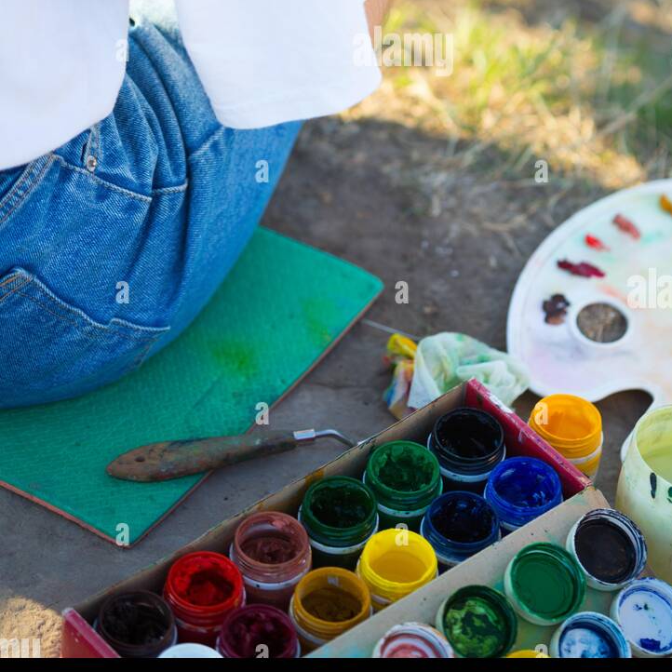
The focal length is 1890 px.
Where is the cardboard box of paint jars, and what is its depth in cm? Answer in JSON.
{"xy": [420, 598], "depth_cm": 79.7}
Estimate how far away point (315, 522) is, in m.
0.83
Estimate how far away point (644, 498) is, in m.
0.87
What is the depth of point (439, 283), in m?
1.10
